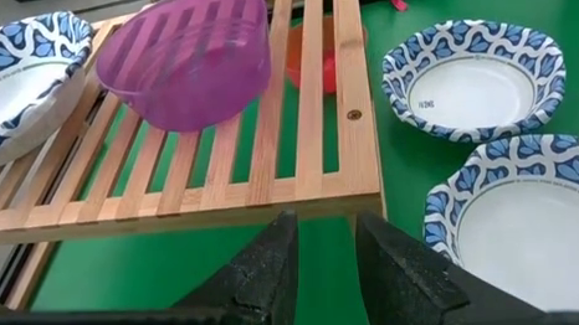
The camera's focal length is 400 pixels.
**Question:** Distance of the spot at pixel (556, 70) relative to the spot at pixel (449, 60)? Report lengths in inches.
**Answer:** Approx. 4.7 in

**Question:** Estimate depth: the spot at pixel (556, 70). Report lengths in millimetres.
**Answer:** Approx. 380 mm

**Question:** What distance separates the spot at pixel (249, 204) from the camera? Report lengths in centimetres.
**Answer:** Approx. 21.7 cm

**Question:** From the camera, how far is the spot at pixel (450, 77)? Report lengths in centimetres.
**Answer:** Approx. 46.4 cm

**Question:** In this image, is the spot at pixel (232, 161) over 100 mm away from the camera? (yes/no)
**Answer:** Yes

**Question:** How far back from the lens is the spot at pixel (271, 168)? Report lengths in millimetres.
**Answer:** Approx. 229 mm

